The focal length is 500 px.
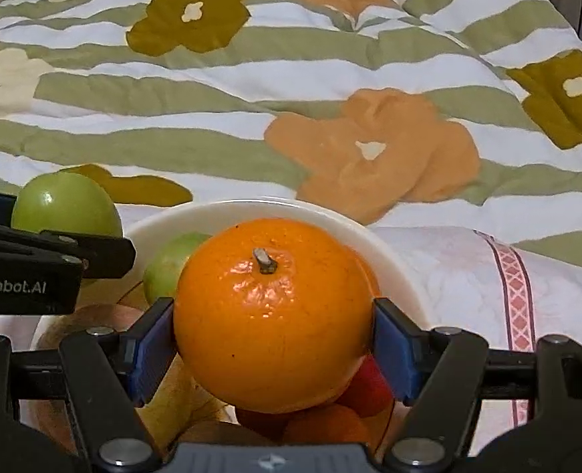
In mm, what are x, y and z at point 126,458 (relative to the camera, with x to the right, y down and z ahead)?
(-21, 29, 58)

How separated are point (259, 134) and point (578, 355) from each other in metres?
0.600

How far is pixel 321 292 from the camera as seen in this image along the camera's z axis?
121 mm

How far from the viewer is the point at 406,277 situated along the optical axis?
0.245 metres

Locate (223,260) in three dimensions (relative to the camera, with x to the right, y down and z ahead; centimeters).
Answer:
(-1.7, 0.6, 12.8)

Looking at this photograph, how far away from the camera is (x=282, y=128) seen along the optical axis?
662mm

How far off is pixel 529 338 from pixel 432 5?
33.37 inches

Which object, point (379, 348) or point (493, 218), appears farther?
point (493, 218)

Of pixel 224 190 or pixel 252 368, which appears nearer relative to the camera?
pixel 252 368

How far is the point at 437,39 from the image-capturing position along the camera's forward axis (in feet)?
2.371

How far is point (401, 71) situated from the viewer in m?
0.706

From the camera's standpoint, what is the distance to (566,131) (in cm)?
63.1

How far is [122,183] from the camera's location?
0.619 m

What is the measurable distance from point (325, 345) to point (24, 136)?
766 millimetres

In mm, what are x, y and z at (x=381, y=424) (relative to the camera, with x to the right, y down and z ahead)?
(39, 81, 202)

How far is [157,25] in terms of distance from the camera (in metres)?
0.855

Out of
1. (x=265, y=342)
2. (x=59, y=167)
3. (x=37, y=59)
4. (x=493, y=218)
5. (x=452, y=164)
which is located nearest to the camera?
(x=265, y=342)

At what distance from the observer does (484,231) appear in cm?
54.2

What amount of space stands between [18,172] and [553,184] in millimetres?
746

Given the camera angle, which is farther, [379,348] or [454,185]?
[454,185]

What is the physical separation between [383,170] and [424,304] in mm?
386

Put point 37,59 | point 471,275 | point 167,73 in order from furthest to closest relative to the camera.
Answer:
1. point 37,59
2. point 167,73
3. point 471,275

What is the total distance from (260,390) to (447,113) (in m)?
0.606
